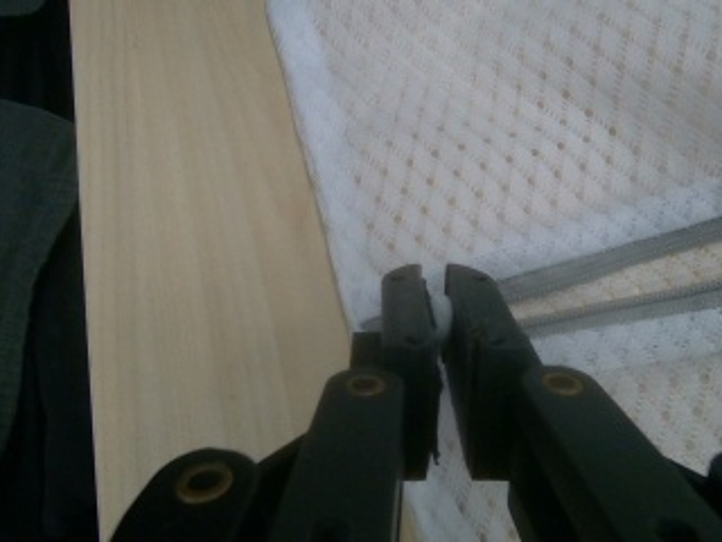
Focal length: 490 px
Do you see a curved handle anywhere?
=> No.
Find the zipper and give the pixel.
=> (689,265)
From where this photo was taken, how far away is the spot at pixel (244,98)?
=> 14.4 cm.
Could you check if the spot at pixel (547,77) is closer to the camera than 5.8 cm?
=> No.
